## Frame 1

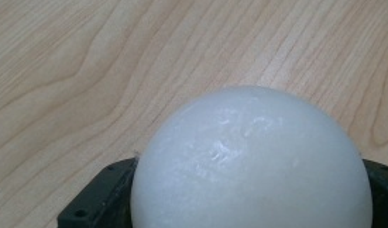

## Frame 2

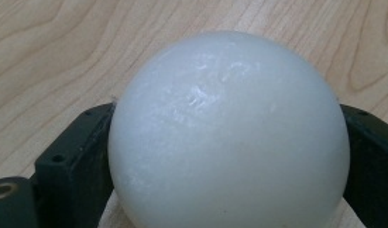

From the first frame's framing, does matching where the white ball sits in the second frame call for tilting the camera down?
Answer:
Yes.
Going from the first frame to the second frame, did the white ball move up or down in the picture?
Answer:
Up.
